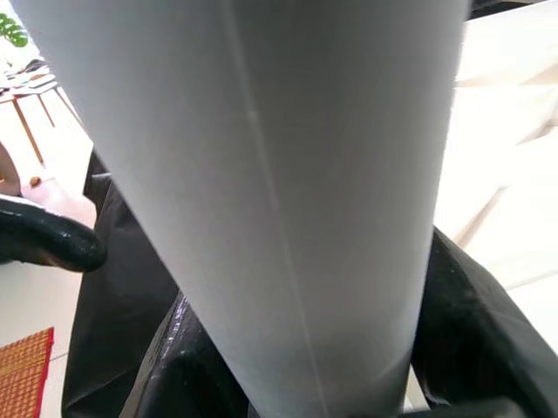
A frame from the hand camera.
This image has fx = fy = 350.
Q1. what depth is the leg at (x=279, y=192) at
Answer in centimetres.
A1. 4.5 centimetres

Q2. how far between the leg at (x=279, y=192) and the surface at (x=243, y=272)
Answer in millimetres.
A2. 15 millimetres

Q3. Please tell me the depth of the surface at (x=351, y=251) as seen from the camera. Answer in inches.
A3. 2.0 inches

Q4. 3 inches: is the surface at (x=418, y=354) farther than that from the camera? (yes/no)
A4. no

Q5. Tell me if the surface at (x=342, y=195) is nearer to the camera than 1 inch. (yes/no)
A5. no

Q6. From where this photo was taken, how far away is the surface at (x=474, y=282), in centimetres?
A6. 6.0 centimetres

